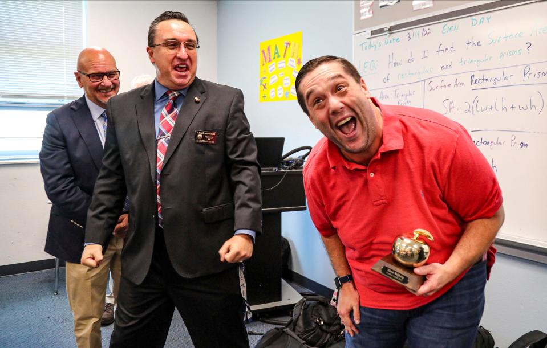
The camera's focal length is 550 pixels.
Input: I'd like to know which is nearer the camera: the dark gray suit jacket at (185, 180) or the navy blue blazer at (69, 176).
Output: The dark gray suit jacket
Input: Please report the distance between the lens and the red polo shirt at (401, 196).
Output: Approx. 4.8 feet
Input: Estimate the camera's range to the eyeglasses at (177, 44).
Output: Approx. 5.9 feet
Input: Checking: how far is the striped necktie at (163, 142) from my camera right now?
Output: Approx. 5.7 feet
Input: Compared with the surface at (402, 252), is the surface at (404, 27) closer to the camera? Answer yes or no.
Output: No
